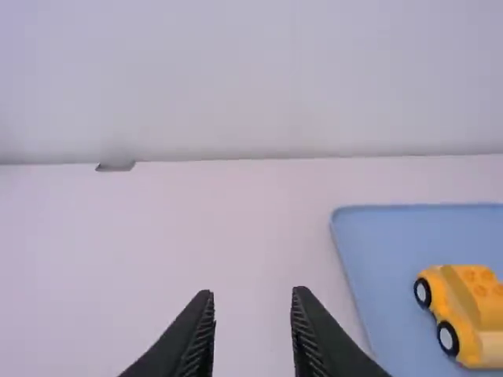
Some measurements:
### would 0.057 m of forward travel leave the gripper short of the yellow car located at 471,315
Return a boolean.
true

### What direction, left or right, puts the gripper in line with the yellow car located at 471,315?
right

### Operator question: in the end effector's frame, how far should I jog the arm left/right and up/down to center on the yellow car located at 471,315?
right: 0.185 m, then down: 0.135 m

